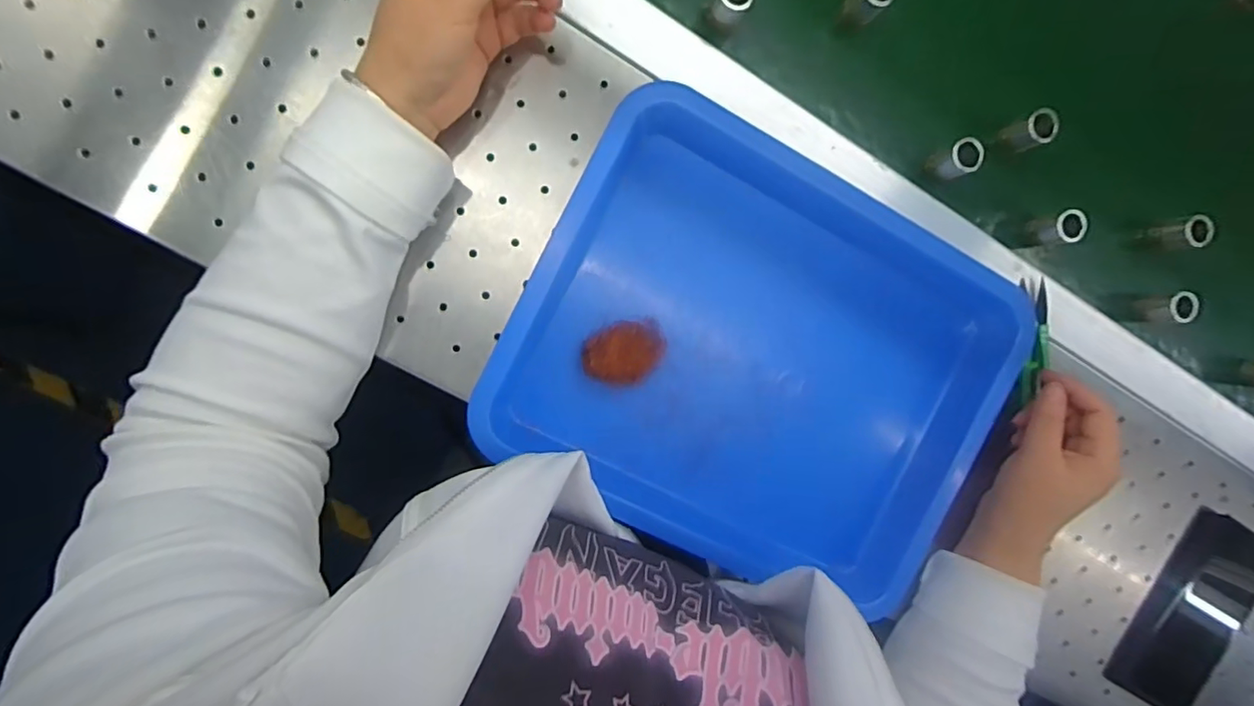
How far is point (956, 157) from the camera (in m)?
0.384
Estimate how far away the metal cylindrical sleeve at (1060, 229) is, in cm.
40.8
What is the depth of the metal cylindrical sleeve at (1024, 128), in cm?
39.9
